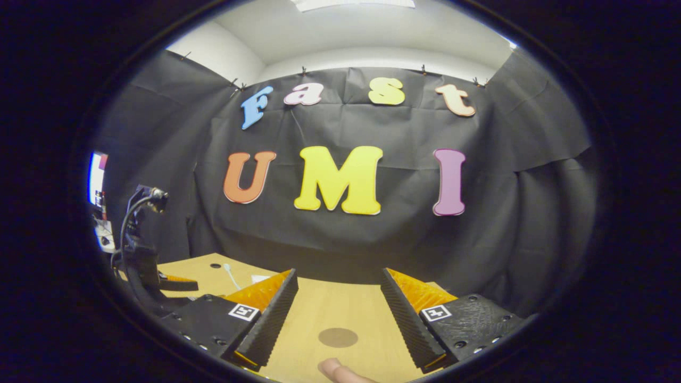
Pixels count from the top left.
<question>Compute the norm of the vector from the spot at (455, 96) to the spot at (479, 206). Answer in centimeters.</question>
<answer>Close to 69.2 cm.</answer>
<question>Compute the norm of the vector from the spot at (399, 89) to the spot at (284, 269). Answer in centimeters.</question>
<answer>Close to 122.0 cm.</answer>
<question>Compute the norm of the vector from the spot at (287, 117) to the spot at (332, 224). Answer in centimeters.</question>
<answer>Close to 71.4 cm.</answer>
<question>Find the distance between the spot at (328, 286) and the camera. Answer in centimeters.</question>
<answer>Roughly 61.0 cm.</answer>
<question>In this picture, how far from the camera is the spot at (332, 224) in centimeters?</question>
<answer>68.6 cm, roughly.</answer>
